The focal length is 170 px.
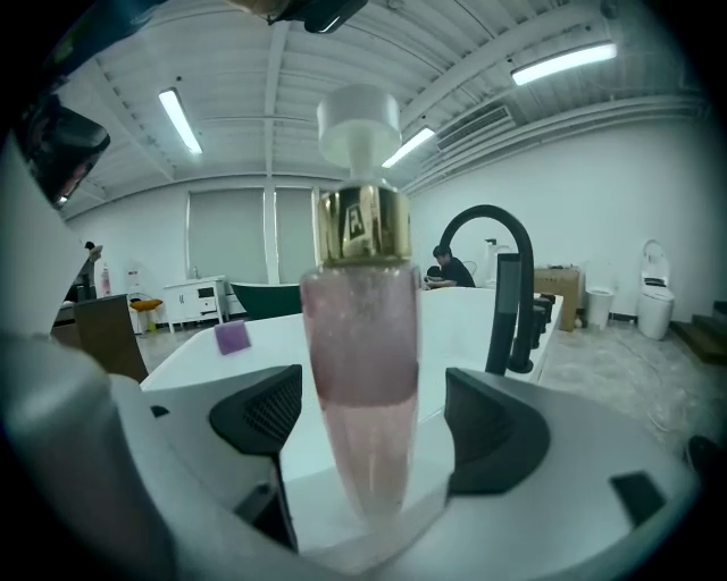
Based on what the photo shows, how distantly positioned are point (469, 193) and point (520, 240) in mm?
3325

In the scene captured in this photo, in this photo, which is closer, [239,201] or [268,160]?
[268,160]

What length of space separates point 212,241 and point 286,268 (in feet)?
5.211

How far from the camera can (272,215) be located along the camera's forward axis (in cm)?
295.2

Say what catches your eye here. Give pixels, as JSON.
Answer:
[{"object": "tall pink bottle", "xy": [361, 352]}]

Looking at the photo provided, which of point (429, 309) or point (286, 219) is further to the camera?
point (286, 219)

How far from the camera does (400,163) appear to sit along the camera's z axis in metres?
3.012

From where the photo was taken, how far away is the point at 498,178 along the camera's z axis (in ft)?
6.897

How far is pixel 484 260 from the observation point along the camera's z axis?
2633 millimetres

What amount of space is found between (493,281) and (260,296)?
11.084 ft

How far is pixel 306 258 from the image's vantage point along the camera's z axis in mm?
3388

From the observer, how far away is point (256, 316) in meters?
2.470

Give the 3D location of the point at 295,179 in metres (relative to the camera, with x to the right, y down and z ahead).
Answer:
(-1.476, -2.221, 3.055)

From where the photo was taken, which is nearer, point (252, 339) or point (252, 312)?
point (252, 339)

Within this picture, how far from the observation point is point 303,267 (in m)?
3.381

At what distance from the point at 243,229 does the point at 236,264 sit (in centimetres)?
70.0

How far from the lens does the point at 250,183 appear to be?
266.8 cm

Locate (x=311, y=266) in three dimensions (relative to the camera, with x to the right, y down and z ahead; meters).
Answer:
(-1.153, -0.438, 3.448)
